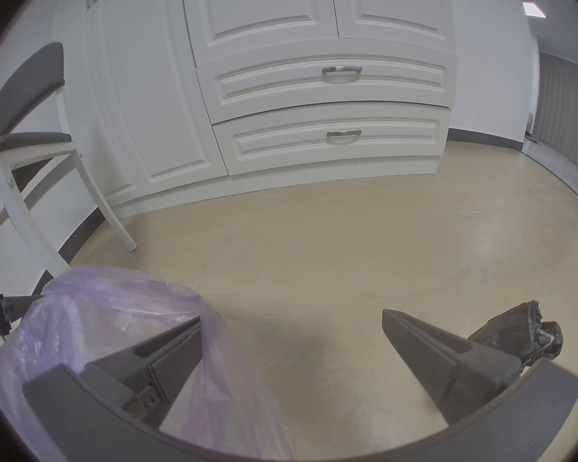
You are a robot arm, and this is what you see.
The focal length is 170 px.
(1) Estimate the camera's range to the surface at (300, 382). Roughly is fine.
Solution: ~20 cm
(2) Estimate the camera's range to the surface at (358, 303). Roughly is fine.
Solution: ~27 cm
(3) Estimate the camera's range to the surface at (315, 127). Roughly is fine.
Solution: ~47 cm
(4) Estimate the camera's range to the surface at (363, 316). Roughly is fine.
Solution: ~25 cm
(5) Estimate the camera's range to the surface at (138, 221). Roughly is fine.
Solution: ~66 cm
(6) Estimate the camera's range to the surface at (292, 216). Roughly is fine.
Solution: ~48 cm
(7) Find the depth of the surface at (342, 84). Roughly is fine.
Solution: ~37 cm
